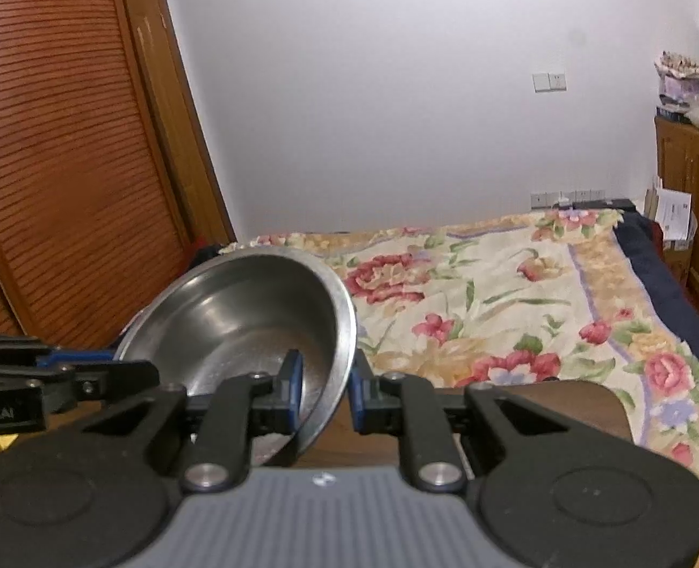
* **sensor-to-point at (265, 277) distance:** 0.2 m
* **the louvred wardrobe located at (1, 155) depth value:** 0.6 m
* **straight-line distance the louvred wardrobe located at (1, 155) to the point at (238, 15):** 1.5 m
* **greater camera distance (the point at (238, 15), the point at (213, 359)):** The point at (238, 15)
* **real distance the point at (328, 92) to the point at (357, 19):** 0.4 m
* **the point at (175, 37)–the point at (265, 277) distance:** 2.3 m
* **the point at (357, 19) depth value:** 1.6 m
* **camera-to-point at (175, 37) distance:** 1.8 m
